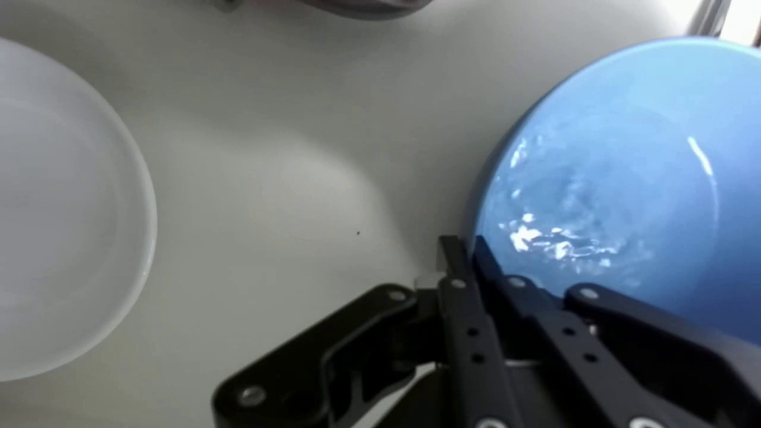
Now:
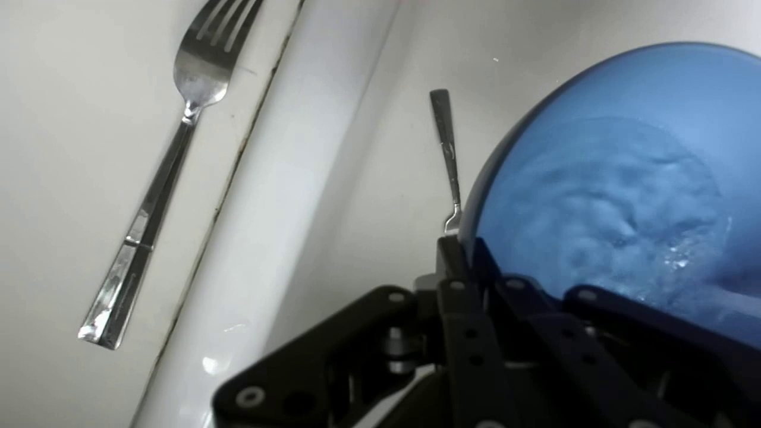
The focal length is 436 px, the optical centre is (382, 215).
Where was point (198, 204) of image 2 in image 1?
[739, 40]
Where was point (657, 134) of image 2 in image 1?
out of view
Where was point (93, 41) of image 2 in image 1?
out of view
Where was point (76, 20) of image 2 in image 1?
out of view
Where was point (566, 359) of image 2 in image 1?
on the gripper
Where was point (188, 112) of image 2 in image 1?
out of view
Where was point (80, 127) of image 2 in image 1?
out of view
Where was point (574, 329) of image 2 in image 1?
on the gripper
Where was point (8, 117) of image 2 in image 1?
out of view
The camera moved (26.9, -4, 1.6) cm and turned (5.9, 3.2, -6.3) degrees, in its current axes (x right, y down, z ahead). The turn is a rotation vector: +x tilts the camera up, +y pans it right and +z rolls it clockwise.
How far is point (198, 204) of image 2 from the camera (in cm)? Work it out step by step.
Same point in image 1: (739, 40)
Lens distortion: small
Corrected for the turn = (739, 40) rotated by (-5.9, -3.2, 6.3) degrees = (704, 132)
Shift in x = 704 - 198 = 506 px
Pixels from centre = 704 - 382 = 322 px
Depth = (focal length * move right - pixels from centre * move ahead) / shift = (436 * 26.9 - 322 * 1.6) / 506 = (11728.4 - 515.2) / 506 = 11213.2 / 506 = 22.2 cm
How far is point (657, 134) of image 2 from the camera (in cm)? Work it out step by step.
Same point in image 1: out of view, so can't triangulate
Depth by eye ~ 17.9 cm
